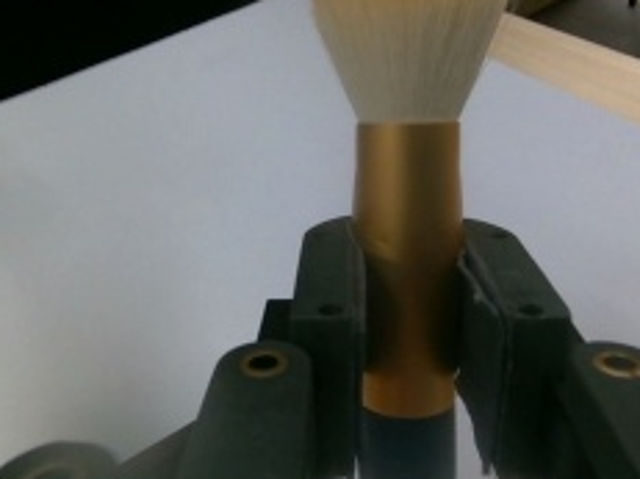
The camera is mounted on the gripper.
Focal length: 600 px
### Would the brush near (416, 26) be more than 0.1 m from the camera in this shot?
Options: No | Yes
No

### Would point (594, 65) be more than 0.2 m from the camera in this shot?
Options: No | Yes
Yes

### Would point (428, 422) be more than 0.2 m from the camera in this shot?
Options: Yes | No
No

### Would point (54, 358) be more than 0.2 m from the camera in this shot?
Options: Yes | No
Yes

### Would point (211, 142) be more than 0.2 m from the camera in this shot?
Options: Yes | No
Yes

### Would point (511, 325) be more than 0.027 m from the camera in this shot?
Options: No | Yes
Yes

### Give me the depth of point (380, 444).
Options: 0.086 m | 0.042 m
0.086 m

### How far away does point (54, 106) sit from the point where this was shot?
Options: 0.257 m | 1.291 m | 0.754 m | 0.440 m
0.440 m

